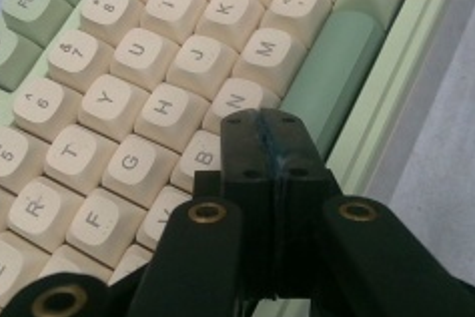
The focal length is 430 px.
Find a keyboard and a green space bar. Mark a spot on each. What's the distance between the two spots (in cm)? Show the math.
Keyboard: at (159, 31), depth ~ 14.1 cm
Green space bar: at (333, 73), depth ~ 12.4 cm
Offset across the image ~ 5.6 cm
Depth offset = 14.1 - 12.4 = 1.7 cm
Total distance = sqrt(offset across the image**2 + depth offset**2) = sqrt(5.6**2 + 1.7**2) = 5.9 cm
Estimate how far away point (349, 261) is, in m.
0.066
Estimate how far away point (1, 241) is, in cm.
12.0
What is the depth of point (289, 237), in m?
0.086
